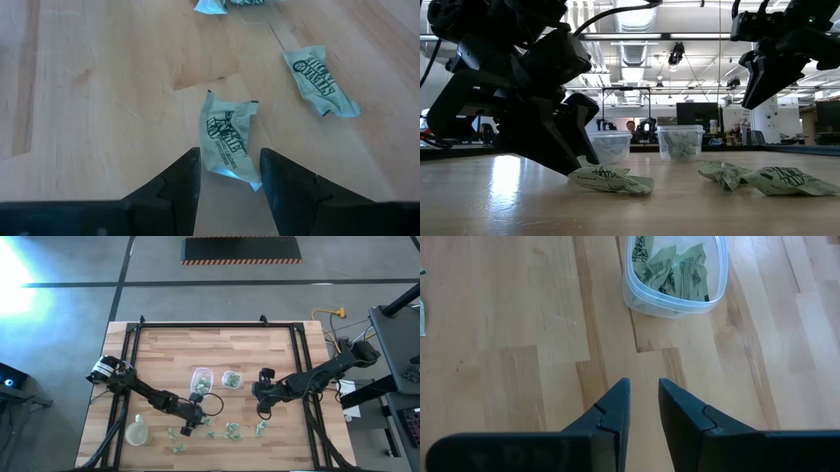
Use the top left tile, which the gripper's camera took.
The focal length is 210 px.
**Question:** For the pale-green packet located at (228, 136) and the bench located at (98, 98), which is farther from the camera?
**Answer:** bench

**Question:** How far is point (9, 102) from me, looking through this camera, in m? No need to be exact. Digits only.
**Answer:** 0.13

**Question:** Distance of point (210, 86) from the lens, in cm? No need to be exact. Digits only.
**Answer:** 13

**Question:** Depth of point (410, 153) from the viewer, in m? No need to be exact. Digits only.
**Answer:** 0.11

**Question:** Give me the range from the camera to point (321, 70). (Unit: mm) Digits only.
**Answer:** 119

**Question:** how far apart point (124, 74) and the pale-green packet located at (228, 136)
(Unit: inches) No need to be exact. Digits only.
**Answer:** 3

